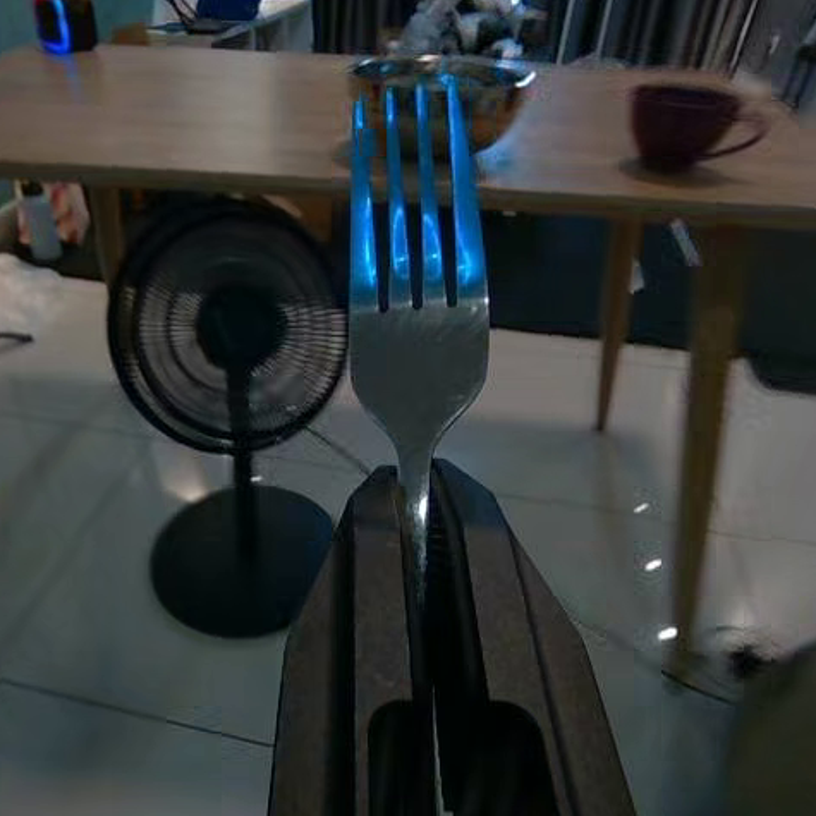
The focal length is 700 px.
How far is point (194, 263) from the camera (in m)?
0.888
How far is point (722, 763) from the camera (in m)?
0.869
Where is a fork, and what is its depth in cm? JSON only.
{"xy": [418, 356], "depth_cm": 11.8}
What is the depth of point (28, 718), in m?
0.914
